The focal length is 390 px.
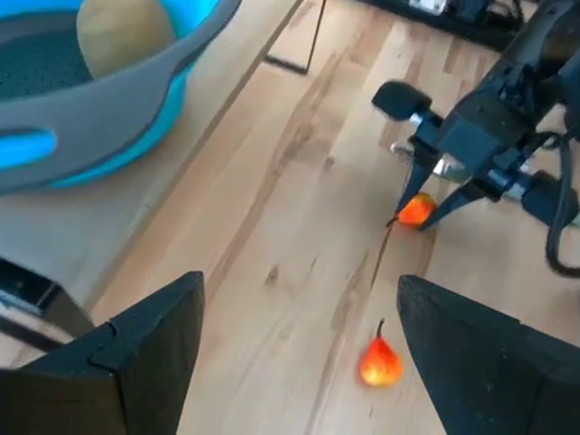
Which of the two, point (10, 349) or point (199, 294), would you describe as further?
point (10, 349)

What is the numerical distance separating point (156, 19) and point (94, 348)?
0.181m

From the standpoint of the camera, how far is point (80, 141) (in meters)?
0.104

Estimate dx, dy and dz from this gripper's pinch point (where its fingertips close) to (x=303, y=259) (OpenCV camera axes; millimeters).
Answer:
(8, 17, 245)

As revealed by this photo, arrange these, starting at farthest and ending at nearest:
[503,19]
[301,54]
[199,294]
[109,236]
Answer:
[503,19], [301,54], [109,236], [199,294]

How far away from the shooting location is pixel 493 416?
0.071 metres

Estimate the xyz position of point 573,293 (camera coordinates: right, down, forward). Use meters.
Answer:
(0.268, 0.072, 0.384)

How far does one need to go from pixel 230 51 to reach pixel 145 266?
0.184 m

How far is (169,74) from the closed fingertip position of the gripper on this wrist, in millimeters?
80

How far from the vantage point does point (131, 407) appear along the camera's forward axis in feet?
0.203

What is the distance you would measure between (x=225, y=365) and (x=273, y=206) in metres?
0.154

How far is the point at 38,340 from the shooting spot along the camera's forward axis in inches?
10.94

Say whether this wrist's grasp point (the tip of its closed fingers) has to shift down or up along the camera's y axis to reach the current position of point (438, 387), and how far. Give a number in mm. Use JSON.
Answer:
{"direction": "down", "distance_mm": 18}

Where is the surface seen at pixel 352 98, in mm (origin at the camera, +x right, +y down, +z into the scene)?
(74, -145, 481)

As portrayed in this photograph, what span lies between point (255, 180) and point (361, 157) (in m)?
0.123

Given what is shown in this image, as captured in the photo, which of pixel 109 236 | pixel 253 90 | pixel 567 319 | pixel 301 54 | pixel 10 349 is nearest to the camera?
pixel 109 236

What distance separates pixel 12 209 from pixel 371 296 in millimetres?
274

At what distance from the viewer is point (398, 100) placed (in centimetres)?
34.6

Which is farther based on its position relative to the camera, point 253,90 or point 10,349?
point 253,90

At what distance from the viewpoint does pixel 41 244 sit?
168 mm

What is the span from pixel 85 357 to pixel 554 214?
1.129 ft

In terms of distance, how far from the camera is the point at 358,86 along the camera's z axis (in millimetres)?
496

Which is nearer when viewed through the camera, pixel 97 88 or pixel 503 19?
pixel 97 88

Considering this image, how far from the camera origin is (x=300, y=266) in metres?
0.349

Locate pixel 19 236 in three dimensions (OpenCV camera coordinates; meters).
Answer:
(-0.122, 0.008, 0.168)

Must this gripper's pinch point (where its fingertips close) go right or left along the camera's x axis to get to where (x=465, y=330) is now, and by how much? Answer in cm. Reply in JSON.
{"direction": "right", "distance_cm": 3.1}

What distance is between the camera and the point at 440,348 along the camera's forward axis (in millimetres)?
87
